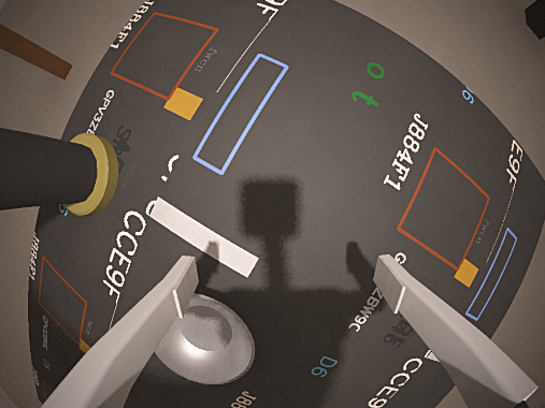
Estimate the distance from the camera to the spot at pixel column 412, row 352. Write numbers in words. Twenty-one centimetres
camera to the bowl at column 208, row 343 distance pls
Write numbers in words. Twenty-two centimetres
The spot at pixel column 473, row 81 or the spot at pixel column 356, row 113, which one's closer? The spot at pixel column 356, row 113
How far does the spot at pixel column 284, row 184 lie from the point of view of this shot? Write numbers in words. Twenty-one centimetres
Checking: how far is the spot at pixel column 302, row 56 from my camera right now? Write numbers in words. Twenty-one centimetres
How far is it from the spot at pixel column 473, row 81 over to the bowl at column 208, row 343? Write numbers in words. One hundred forty-two centimetres
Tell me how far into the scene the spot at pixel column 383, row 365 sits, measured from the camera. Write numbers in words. Twenty-two centimetres
